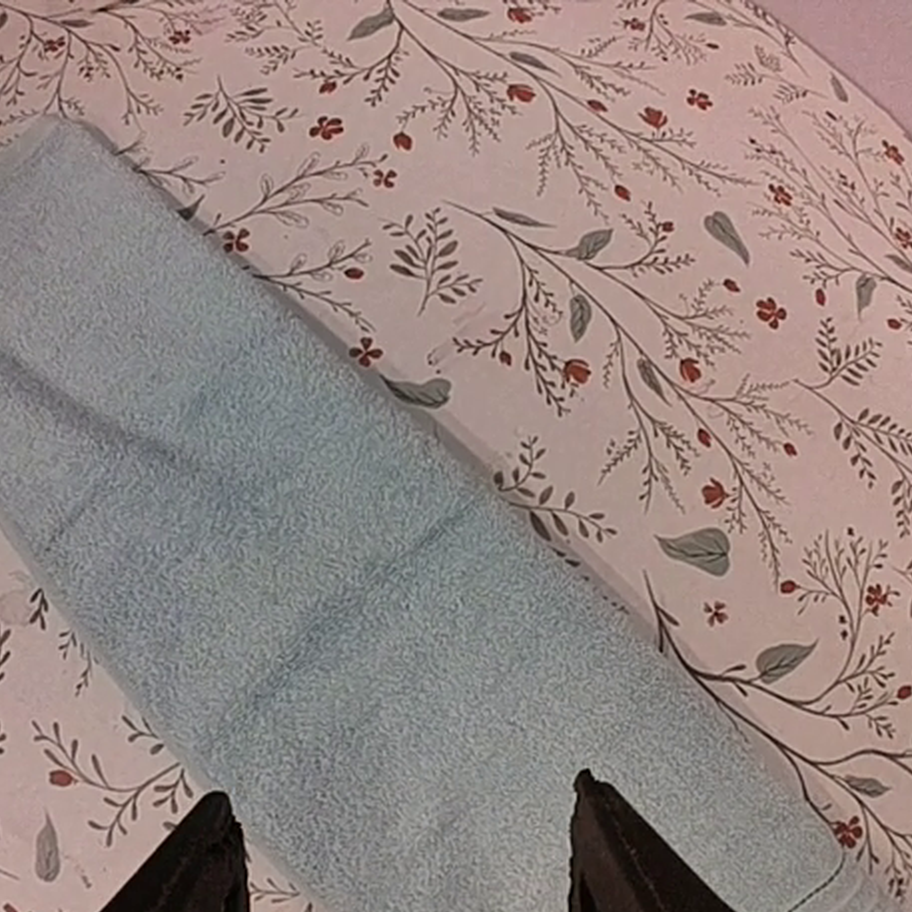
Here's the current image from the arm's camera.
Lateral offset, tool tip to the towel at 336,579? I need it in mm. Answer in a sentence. The side offset from the fingertips to the towel at 336,579 works out to 24 millimeters to the left.
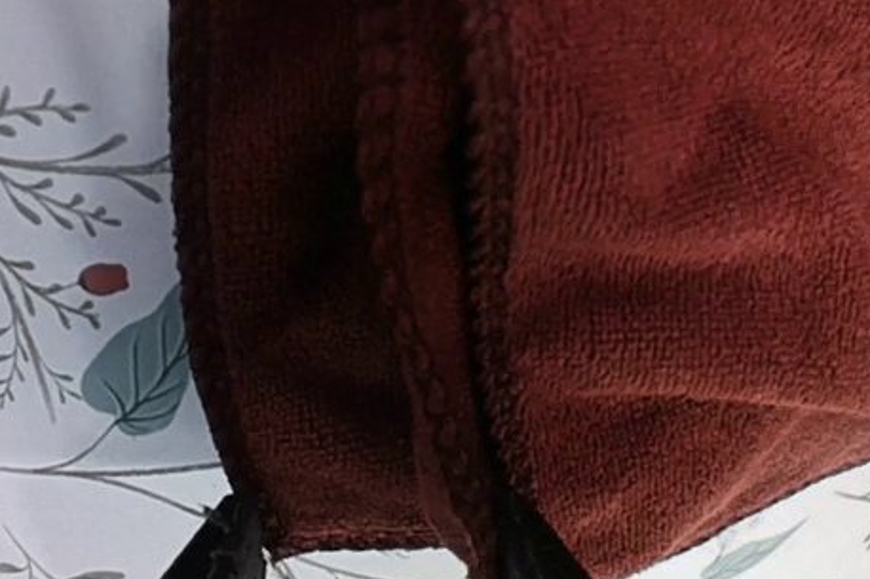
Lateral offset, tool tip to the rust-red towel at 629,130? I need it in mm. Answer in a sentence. The side offset from the fingertips to the rust-red towel at 629,130 works out to 37 millimeters to the right.
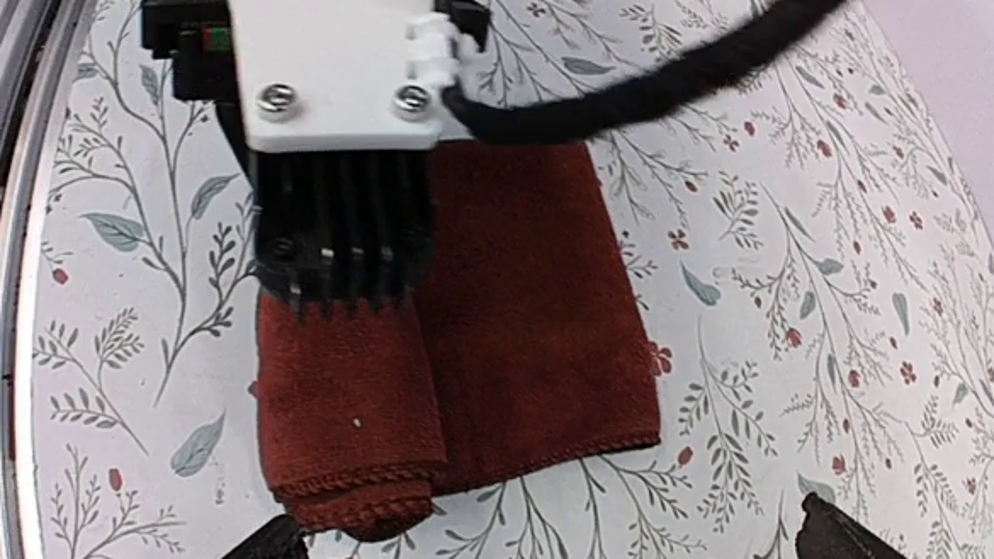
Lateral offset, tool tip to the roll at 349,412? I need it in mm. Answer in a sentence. The side offset from the fingertips to the roll at 349,412 works out to 59 millimeters to the left.
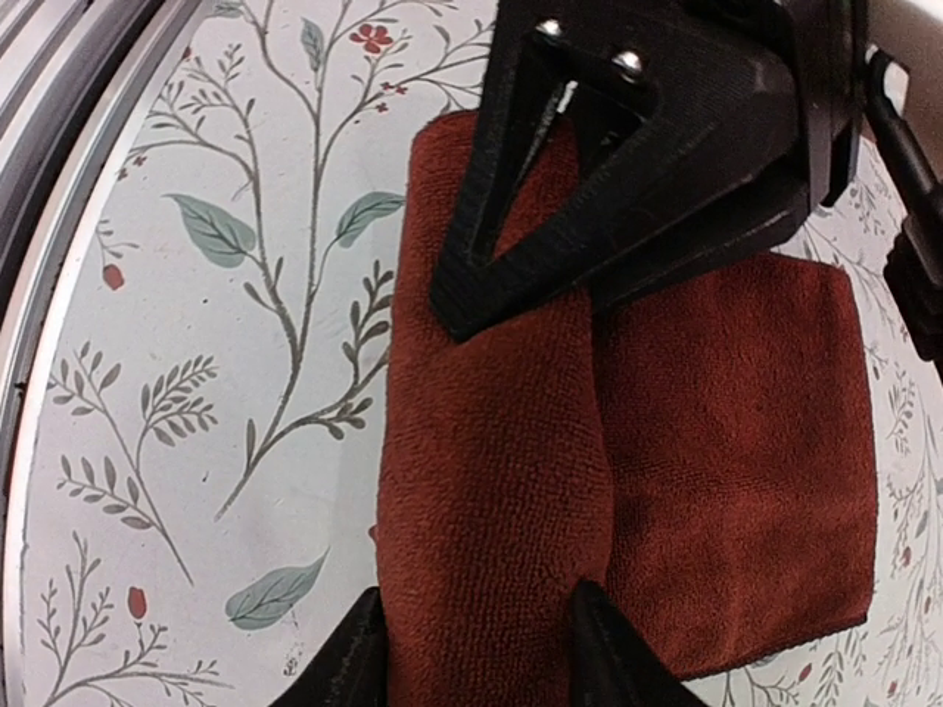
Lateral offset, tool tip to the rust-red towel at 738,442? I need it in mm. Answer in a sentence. The side offset from the fingertips to the rust-red towel at 738,442 works out to 84 millimeters to the right.
